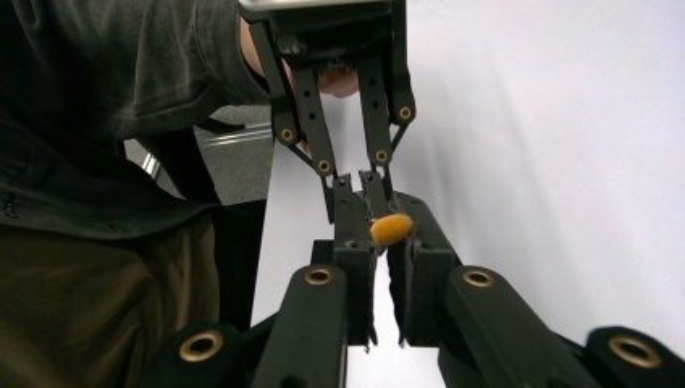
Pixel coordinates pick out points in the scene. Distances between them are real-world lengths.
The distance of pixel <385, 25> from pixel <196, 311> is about 34.3 centimeters.
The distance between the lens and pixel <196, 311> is 37.2 centimeters.
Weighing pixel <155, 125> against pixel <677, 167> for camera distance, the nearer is pixel <677, 167>.
